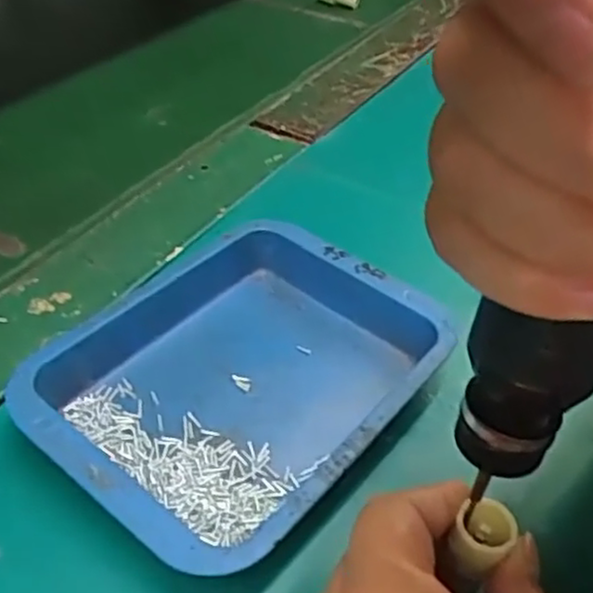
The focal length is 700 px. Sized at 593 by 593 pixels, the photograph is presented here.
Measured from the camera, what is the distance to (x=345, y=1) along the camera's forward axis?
26.18 inches

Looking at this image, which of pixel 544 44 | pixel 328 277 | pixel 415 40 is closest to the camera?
pixel 544 44

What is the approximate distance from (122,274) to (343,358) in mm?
116

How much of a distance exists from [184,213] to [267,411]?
5.58 inches

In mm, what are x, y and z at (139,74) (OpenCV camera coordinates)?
(-126, -178, 558)

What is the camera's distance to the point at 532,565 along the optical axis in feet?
0.714

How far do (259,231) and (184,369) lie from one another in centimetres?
8.0

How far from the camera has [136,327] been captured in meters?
0.300

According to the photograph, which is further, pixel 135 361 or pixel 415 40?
pixel 415 40

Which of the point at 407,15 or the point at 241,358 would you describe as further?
the point at 407,15

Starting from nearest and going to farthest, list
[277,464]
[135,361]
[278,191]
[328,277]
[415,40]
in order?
1. [277,464]
2. [135,361]
3. [328,277]
4. [278,191]
5. [415,40]

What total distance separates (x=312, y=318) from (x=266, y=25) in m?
0.430

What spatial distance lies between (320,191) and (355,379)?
146 millimetres

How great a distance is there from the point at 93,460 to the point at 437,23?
1.714 ft

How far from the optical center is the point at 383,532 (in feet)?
0.608

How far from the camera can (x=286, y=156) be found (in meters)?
0.431

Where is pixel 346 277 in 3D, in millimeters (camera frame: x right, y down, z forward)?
(23, -9, 322)

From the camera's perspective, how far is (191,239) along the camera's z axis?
14.34 inches

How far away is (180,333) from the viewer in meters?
0.314

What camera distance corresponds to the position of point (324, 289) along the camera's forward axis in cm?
33.0

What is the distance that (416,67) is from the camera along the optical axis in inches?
21.32

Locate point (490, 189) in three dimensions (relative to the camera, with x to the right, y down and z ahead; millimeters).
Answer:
(37, -20, 133)

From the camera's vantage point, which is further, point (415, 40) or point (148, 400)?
point (415, 40)
